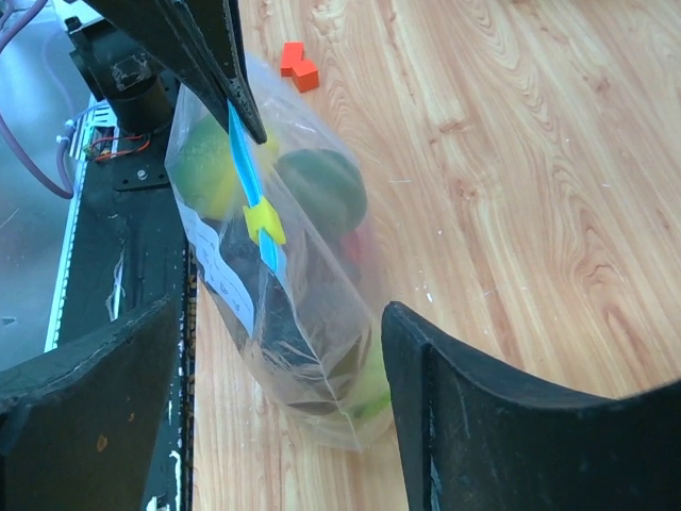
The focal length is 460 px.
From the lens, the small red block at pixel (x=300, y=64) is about 54.6 cm away.
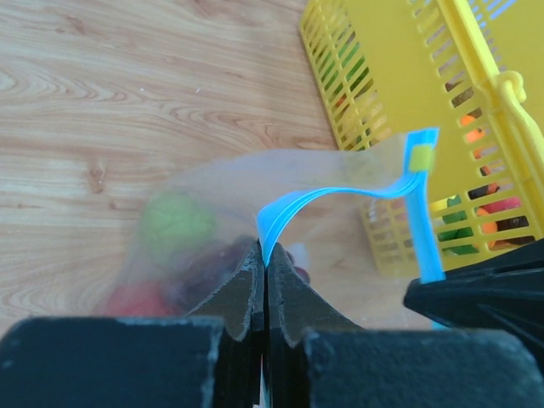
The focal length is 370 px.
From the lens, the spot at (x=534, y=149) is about 25.0 cm away.
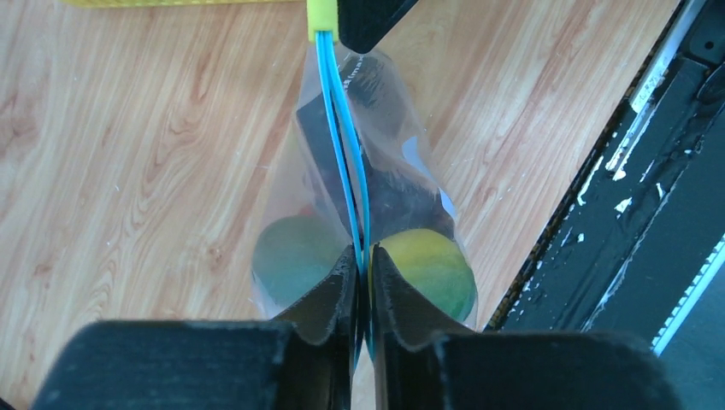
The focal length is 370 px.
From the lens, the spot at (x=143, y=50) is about 37.9 cm away.
